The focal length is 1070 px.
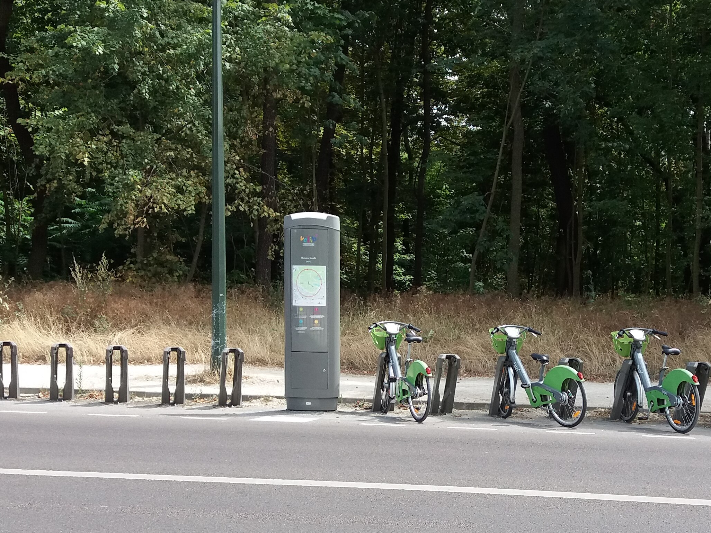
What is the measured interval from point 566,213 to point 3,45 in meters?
17.3

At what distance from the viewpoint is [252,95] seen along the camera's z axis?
86.1 ft

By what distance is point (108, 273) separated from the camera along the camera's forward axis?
24.8 metres

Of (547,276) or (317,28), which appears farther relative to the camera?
(547,276)

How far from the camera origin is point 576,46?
83.5 ft

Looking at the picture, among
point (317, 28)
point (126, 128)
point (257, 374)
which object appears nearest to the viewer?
point (257, 374)

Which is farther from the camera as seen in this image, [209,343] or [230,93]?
[230,93]

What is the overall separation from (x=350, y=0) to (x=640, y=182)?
10.4m

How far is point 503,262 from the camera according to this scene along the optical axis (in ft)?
109

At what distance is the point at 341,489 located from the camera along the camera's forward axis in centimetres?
777

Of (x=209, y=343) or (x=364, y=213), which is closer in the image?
(x=209, y=343)

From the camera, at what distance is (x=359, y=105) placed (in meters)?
36.8

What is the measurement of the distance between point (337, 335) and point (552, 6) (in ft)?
54.3

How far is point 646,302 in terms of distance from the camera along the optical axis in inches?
881

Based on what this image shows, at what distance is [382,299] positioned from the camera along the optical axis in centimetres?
2331

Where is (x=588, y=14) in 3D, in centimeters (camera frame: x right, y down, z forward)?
(551, -594, 2517)

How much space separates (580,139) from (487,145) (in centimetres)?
858

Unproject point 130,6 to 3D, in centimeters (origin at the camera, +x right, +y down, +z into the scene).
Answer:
(-467, -540, 2302)

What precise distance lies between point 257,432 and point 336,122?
24045mm

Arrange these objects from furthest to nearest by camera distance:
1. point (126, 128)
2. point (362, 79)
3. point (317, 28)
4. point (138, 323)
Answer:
1. point (362, 79)
2. point (317, 28)
3. point (126, 128)
4. point (138, 323)

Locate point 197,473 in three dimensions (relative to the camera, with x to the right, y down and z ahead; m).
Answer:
(-1.23, 1.63, 8.38)

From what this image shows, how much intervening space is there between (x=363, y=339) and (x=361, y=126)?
75.9ft

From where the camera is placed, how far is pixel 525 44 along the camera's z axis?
26364 mm
